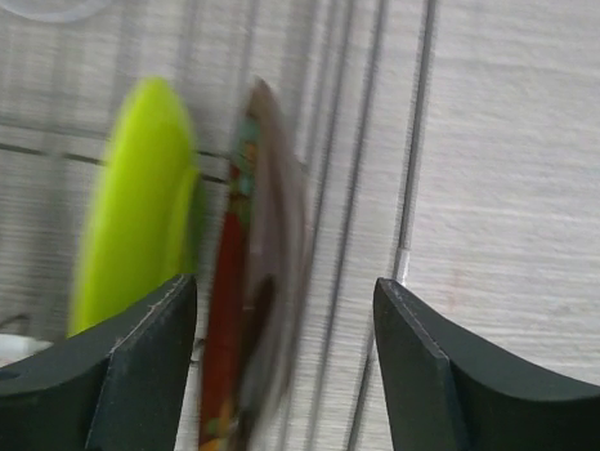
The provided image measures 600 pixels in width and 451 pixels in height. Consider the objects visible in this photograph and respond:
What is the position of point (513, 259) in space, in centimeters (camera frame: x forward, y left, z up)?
(29.0, -12.2, -2.0)

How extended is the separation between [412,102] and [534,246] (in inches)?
4.28

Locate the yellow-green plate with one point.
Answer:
(137, 219)

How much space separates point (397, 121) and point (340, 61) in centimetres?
4.5

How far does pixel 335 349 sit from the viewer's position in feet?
0.935

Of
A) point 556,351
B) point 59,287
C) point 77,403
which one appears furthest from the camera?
point 556,351

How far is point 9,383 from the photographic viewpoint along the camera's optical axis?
69 mm

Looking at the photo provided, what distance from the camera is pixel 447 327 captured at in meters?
0.103

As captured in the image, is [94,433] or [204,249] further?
[204,249]

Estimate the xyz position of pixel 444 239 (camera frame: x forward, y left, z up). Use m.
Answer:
(0.286, -0.082, -0.008)

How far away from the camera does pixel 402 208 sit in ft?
0.929

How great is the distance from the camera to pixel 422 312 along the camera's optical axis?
113mm

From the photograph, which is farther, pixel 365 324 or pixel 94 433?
pixel 365 324

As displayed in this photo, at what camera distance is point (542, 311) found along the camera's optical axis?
0.293 meters

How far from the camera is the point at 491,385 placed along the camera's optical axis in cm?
7.0

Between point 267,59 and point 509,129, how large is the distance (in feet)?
0.462

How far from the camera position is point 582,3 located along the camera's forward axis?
0.284 meters
